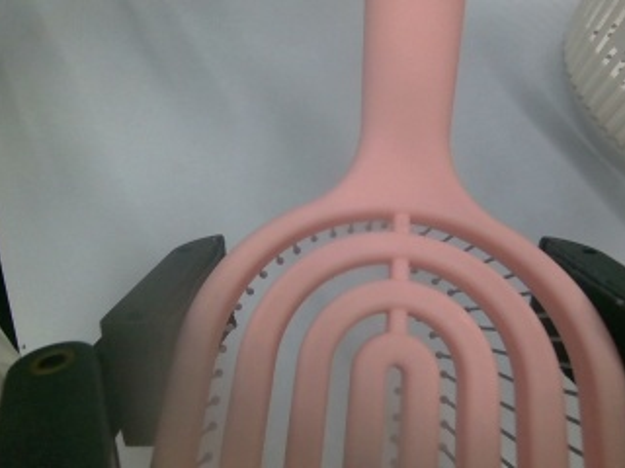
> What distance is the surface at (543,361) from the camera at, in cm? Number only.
5.7
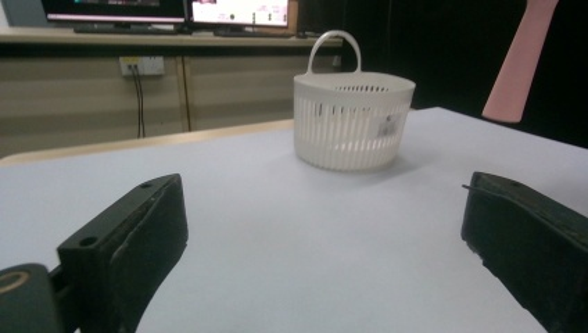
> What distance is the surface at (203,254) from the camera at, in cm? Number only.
23.2
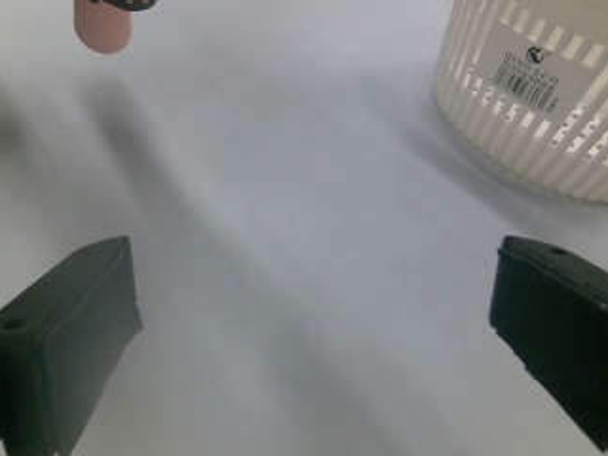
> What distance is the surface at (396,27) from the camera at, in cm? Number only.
31.7
